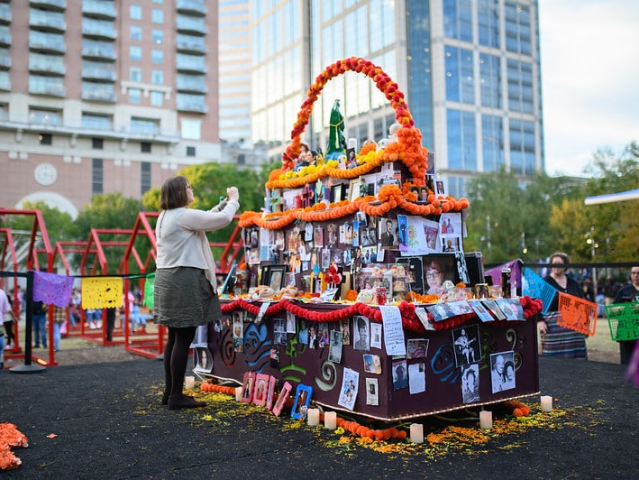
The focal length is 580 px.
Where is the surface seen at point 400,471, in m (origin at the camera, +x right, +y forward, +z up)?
(0.49, 3.57, -1.41)

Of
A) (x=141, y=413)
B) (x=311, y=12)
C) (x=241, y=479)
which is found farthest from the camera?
(x=311, y=12)

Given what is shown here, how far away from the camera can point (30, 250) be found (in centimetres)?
980

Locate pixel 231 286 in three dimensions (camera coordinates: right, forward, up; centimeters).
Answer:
(-103, 679, -54)

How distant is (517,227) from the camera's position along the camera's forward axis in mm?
31486

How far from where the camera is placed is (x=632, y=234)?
869 inches

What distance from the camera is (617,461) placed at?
3.71 m

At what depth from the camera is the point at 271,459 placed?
3.79m

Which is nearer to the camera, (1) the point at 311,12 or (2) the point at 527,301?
(2) the point at 527,301

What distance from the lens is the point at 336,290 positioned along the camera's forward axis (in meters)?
5.37

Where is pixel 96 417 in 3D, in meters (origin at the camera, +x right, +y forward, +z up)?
(-1.93, 5.04, -1.54)

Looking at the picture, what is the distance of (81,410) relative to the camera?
533cm

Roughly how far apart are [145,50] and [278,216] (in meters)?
60.5

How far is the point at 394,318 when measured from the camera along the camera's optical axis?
169 inches

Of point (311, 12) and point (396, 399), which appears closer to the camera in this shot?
point (396, 399)

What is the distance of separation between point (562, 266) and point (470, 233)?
23.8m

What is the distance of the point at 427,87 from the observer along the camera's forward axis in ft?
199

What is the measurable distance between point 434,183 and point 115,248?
3009 cm

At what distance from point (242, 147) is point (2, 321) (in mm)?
64650

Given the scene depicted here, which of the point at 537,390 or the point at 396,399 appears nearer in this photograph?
the point at 396,399

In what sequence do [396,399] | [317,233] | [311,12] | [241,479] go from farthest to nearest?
[311,12], [317,233], [396,399], [241,479]

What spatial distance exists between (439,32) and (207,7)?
25.5 m

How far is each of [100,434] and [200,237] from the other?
1876 mm
